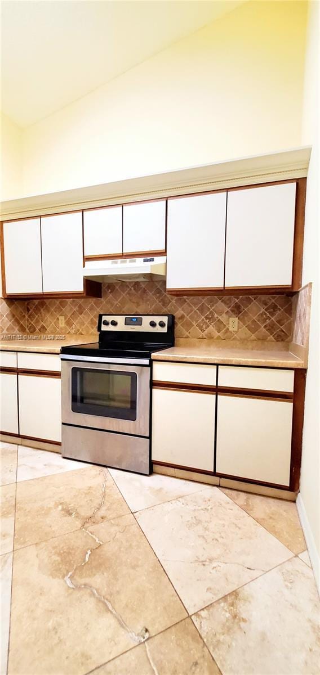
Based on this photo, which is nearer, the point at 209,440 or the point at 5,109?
the point at 209,440

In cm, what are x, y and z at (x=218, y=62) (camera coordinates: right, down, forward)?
(45, -213, 222)

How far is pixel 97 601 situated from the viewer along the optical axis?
1.10 metres

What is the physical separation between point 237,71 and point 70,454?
3.22m

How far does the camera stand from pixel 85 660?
91 centimetres

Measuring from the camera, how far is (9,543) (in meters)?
1.39

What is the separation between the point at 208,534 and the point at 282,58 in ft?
10.2

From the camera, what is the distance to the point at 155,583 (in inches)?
46.5

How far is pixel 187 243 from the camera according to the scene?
6.98 ft

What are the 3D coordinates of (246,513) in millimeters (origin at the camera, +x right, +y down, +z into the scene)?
(491, 999, 1630)

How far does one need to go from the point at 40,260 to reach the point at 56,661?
2606 millimetres

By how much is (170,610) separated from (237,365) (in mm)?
1187

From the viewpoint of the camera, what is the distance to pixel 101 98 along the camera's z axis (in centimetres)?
264

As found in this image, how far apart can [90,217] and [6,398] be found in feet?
5.68

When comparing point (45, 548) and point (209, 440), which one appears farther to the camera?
point (209, 440)

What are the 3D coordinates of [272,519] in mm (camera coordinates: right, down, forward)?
(622, 1004, 1582)

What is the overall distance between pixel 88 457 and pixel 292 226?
2.18 m

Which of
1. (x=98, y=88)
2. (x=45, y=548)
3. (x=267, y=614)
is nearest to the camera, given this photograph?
(x=267, y=614)

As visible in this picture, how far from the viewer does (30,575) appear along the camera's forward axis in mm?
1220

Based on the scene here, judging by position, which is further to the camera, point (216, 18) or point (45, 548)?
point (216, 18)

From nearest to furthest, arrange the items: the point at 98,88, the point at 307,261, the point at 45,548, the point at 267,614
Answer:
the point at 267,614
the point at 45,548
the point at 307,261
the point at 98,88

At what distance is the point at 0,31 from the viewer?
7.04 feet

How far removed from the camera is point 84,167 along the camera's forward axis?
2779 mm
